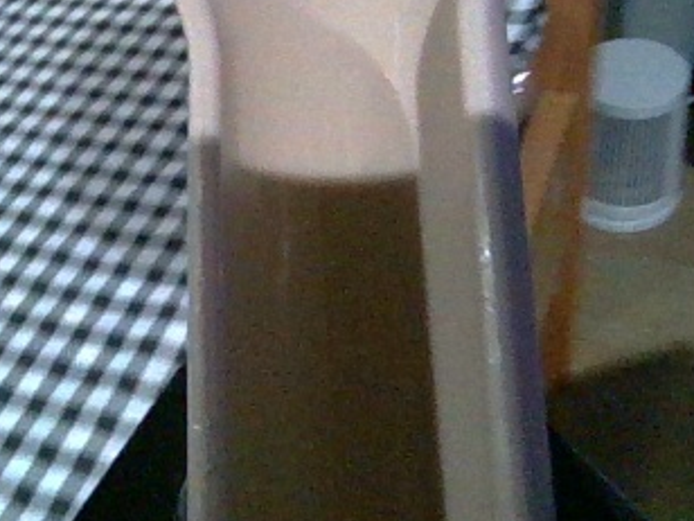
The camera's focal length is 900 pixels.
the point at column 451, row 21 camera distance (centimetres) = 8
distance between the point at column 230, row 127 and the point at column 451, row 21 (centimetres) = 2
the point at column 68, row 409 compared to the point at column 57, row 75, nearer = point at column 68, row 409
